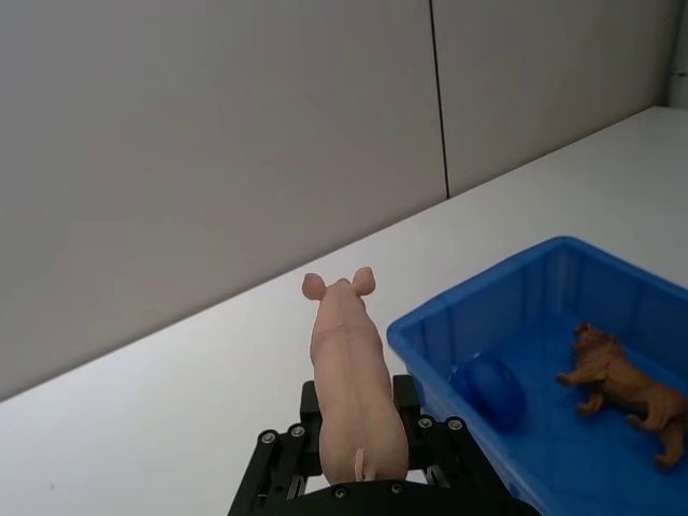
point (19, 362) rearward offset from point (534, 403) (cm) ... 11.1
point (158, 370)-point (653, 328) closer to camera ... point (653, 328)
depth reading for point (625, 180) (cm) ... 53.0
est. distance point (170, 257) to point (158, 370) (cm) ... 11.4
